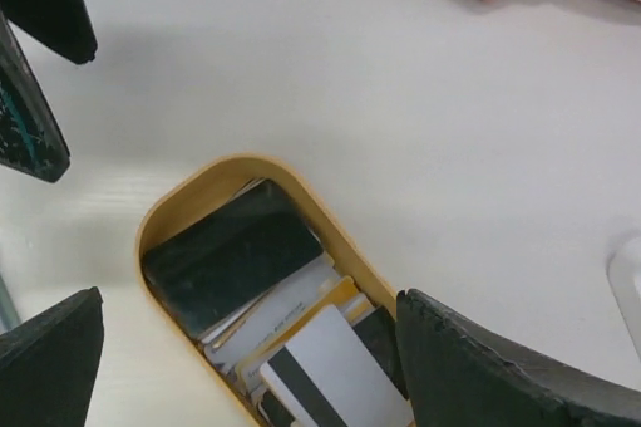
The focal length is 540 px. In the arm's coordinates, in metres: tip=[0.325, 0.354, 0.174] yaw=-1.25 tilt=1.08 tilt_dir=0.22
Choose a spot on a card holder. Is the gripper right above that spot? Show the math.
Card holder: pixel (221, 180)
Spot straight below the gripper: (200, 319)
Gap right in the image ≈ 0.010 m
Gap up in the image ≈ 0.076 m
Image right, in the arm's axes = (cos(yaw), sin(yaw)) = (cos(-1.25), sin(-1.25)) = (0.315, -0.949)
Image up, in the arm's axes = (-sin(yaw), cos(yaw)) = (0.949, 0.315)
Move = gap right × image right + gap up × image up = 0.010 × (0.315, -0.949) + 0.076 × (0.949, 0.315) = (0.075, 0.014) m
New position = tip + move = (0.325, 0.354) + (0.075, 0.014) = (0.400, 0.368) m
Length of the move = √(0.075² + 0.014²) = 0.076 m
Lined up (within 0.02 m)? 0.076 ≥ 0.02, so no
